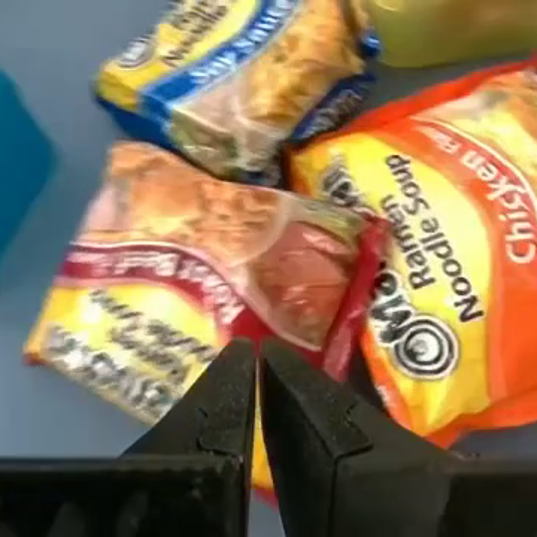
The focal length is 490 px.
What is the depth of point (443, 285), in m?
0.17
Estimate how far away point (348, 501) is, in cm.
5.4
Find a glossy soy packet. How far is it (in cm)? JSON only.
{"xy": [242, 79], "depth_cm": 20.6}
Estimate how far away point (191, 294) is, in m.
0.18
